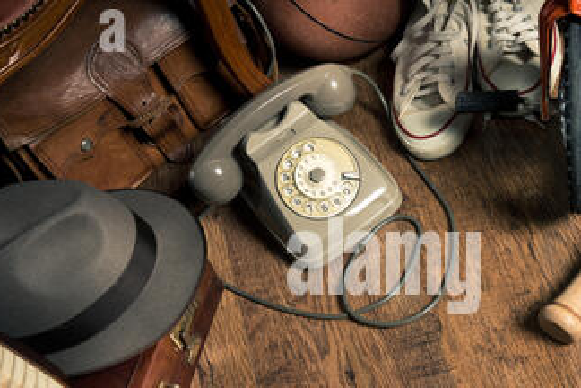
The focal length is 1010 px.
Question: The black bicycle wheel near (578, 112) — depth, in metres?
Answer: 0.867

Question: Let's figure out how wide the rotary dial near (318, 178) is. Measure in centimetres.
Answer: 8.0

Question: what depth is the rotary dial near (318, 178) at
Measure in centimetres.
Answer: 100.6

